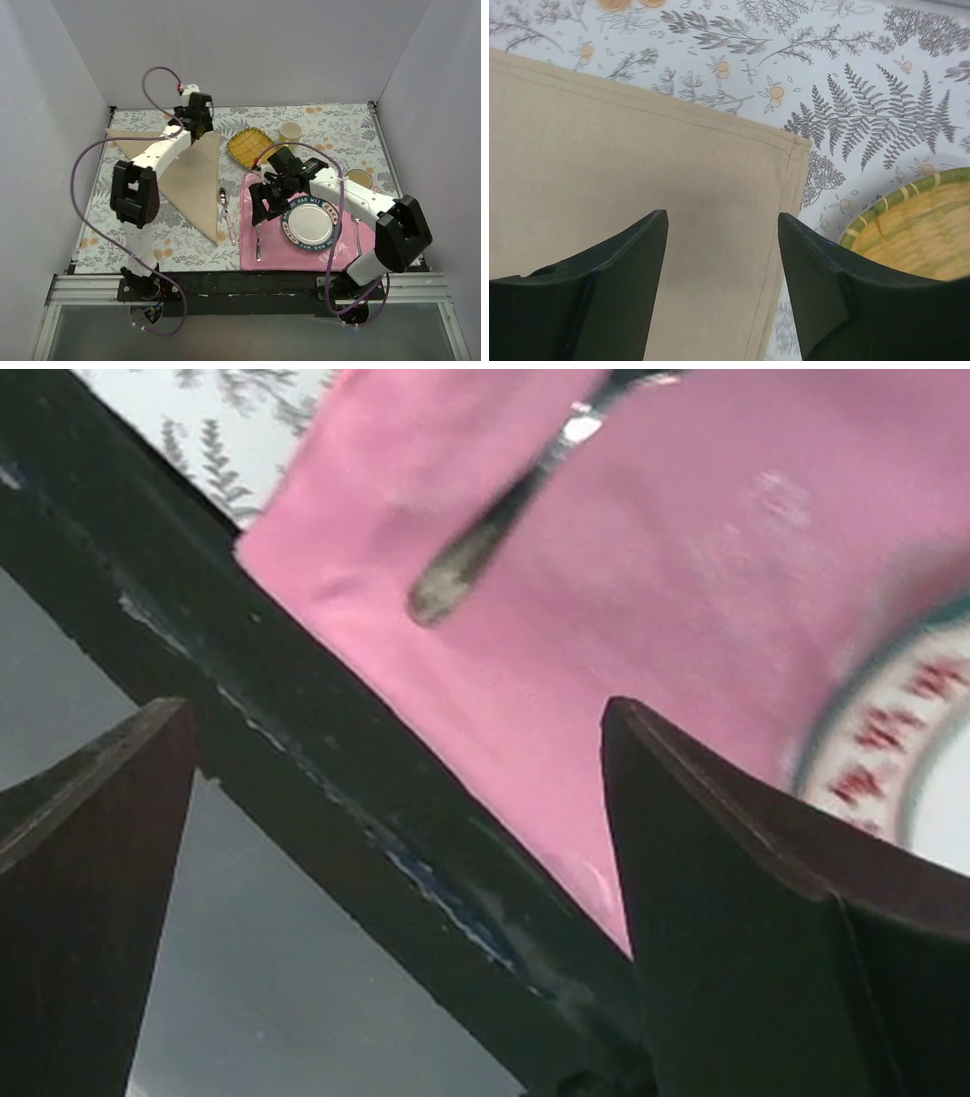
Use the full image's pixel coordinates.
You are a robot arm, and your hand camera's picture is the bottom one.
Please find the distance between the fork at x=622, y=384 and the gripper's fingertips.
About 109 mm

